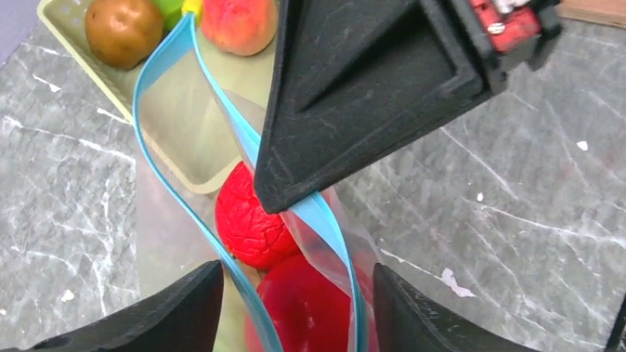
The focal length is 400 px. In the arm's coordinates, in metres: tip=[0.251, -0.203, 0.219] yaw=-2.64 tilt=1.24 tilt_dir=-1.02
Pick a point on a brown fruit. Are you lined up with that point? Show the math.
Brown fruit: at (124, 22)
Going straight down, the gripper lands at: (341, 329)
Error right in the picture ≈ -0.208 m
Error up in the picture ≈ 0.292 m
Picture right, in the arm's axes = (cos(yaw), sin(yaw)) = (cos(-2.64), sin(-2.64)) = (-0.877, -0.481)
Picture up, in the arm's axes = (-sin(yaw), cos(yaw)) = (0.481, -0.877)
Move = error right × picture right + error up × picture up = -0.208 × (-0.877, -0.481) + 0.292 × (0.481, -0.877) = (0.323, -0.156) m
Goal = tip + move = (0.251, -0.203) + (0.323, -0.156) = (0.574, -0.359) m
Distance to move = √(0.323² + (-0.156)²) = 0.359 m
Lined up (within 0.02 m)? 0.359 ≥ 0.02, so no
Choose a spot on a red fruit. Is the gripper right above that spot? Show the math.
Red fruit: at (253, 231)
Going straight down, the gripper lands at: (341, 329)
Error right in the picture ≈ -0.037 m
Error up in the picture ≈ 0.039 m
Picture right, in the arm's axes = (cos(yaw), sin(yaw)) = (cos(-2.64), sin(-2.64)) = (-0.877, -0.481)
Picture up, in the arm's axes = (-sin(yaw), cos(yaw)) = (0.481, -0.877)
Move = error right × picture right + error up × picture up = -0.037 × (-0.877, -0.481) + 0.039 × (0.481, -0.877) = (0.051, -0.016) m
Goal = tip + move = (0.251, -0.203) + (0.051, -0.016) = (0.302, -0.219) m
Distance to move = √(0.051² + (-0.016)²) = 0.053 m
Lined up (within 0.02 m)? 0.053 ≥ 0.02, so no
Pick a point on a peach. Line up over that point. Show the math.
Peach: at (240, 20)
Going straight down, the gripper lands at: (341, 329)
Error right in the picture ≈ -0.088 m
Error up in the picture ≈ 0.280 m
Picture right, in the arm's axes = (cos(yaw), sin(yaw)) = (cos(-2.64), sin(-2.64)) = (-0.877, -0.481)
Picture up, in the arm's axes = (-sin(yaw), cos(yaw)) = (0.481, -0.877)
Move = error right × picture right + error up × picture up = -0.088 × (-0.877, -0.481) + 0.280 × (0.481, -0.877) = (0.212, -0.203) m
Goal = tip + move = (0.251, -0.203) + (0.212, -0.203) = (0.463, -0.406) m
Distance to move = √(0.212² + (-0.203)²) = 0.294 m
Already lined up (within 0.02 m)? 0.294 ≥ 0.02, so no
